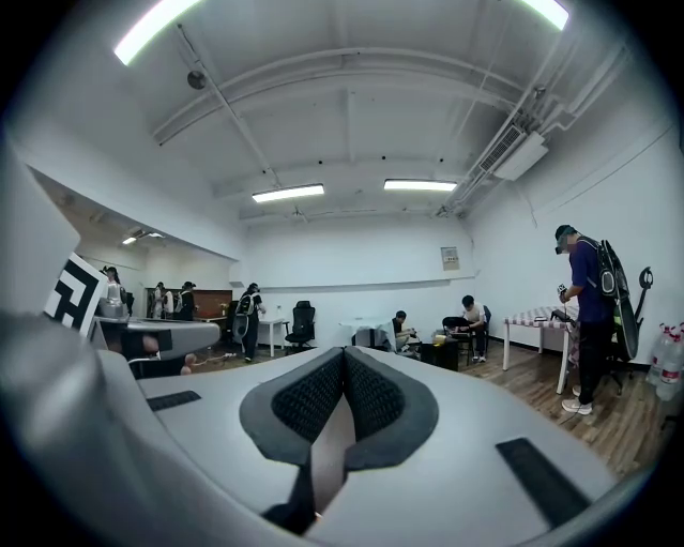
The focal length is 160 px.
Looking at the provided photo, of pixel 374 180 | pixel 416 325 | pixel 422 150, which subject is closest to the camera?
pixel 422 150

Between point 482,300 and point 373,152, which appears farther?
point 482,300

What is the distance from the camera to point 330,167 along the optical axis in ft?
9.342

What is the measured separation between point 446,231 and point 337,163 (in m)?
3.313

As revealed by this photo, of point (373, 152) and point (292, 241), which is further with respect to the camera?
point (292, 241)

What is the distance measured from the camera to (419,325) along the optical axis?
3710 mm

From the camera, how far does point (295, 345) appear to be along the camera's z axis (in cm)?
378.9

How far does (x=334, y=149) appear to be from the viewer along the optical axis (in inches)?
95.99

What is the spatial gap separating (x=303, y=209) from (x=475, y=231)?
462.6 centimetres

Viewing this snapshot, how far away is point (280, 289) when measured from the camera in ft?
13.701

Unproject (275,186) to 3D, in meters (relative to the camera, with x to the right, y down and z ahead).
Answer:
(-1.455, -1.884, 3.146)

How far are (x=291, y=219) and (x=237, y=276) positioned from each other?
87.30 inches

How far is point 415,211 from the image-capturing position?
153.61 inches

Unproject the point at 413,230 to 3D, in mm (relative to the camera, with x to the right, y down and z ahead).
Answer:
(1896, -1124, 4004)

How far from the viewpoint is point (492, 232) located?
2.904 m

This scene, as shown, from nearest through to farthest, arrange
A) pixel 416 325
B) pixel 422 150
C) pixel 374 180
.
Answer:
1. pixel 422 150
2. pixel 374 180
3. pixel 416 325

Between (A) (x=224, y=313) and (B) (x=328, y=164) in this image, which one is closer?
(B) (x=328, y=164)

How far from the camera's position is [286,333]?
12.476 ft

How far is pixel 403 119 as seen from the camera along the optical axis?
180.7cm

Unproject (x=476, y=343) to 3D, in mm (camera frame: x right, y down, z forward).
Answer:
(2616, 1383, 2510)

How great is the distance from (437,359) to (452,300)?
2165 mm

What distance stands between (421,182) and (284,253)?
360.9 cm

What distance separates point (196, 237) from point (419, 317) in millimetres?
5358
